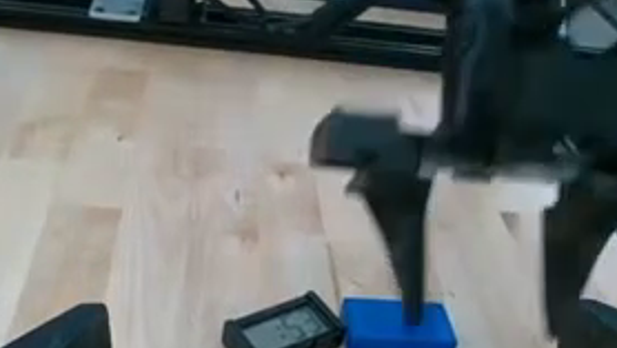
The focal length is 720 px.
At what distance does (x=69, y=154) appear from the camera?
0.530 metres

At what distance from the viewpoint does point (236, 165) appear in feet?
1.809

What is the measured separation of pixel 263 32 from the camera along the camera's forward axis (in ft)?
2.386

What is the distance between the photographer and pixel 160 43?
71.6 centimetres

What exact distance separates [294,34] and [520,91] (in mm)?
439

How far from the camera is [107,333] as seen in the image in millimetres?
103

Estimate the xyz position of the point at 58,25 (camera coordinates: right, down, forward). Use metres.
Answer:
(-0.247, -0.147, 0.701)

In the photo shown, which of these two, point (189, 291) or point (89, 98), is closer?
point (189, 291)

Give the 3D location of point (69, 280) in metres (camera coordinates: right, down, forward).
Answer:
(-0.142, 0.063, 0.418)

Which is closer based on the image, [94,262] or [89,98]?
[94,262]

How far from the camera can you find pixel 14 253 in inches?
16.88

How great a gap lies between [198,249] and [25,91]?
0.244 meters

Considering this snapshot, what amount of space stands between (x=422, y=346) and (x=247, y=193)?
0.588 ft

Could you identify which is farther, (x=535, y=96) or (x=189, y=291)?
(x=189, y=291)

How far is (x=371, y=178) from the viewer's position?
346 mm

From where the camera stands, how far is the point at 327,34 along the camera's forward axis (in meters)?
0.736

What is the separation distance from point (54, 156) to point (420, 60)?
398 millimetres

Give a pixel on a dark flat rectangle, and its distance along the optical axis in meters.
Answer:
(282, 333), 0.394 meters

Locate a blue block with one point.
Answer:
(398, 326)
